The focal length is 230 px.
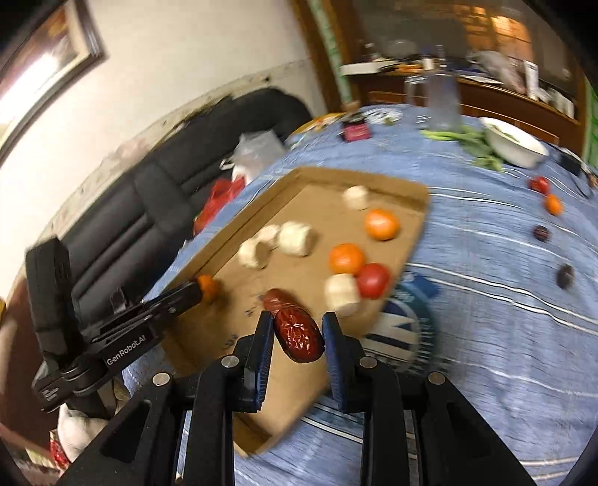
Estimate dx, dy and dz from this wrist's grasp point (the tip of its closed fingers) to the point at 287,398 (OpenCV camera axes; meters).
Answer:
(-0.007, 0.076, 0.030)

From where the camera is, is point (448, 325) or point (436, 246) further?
point (436, 246)

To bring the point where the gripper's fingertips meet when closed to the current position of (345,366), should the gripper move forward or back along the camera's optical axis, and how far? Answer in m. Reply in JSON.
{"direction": "back", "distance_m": 0.053}

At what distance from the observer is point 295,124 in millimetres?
1144

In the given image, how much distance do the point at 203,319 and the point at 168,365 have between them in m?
0.07

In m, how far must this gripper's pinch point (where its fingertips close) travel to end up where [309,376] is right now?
0.07

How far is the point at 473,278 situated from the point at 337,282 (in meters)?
0.14

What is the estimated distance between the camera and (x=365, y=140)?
1.267ft

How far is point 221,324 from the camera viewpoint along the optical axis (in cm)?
22.6

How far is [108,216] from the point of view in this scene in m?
0.78

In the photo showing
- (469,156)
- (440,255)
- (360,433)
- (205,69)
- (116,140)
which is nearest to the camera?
(360,433)

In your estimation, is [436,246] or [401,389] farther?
[436,246]

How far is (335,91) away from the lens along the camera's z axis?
121.5cm

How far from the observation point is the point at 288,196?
0.34m

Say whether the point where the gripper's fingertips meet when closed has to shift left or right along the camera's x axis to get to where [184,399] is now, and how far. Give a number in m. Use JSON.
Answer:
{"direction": "left", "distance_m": 0.039}

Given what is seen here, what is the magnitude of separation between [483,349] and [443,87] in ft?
1.49

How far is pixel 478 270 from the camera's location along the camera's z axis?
17.4 cm

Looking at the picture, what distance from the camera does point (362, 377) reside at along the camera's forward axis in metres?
0.07

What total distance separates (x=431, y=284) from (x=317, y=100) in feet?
5.58

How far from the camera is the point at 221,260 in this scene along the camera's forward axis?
0.29 metres

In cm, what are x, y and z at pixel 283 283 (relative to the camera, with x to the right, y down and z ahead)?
(-1.2, 2.7, 23.7)

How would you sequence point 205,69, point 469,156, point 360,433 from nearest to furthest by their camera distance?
point 360,433, point 469,156, point 205,69

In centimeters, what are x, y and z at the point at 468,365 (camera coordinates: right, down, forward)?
(13.6, 8.4, 12.8)

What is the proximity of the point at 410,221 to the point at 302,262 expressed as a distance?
0.445ft

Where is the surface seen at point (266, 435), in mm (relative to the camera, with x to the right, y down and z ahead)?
(-23, 140, 140)

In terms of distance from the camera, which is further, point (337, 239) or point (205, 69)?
point (205, 69)

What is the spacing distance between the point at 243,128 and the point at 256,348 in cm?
120.7
